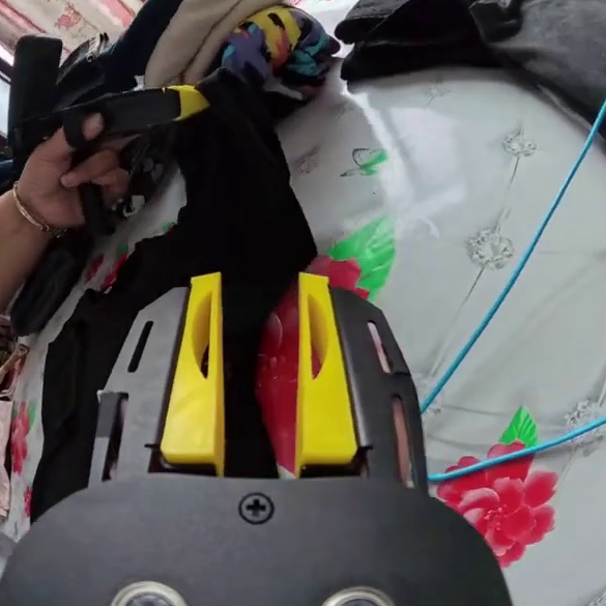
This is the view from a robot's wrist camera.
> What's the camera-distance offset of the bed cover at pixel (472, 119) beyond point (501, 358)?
0.081 m
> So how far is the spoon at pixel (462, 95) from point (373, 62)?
not in view
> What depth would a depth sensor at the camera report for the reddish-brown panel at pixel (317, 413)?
not in frame
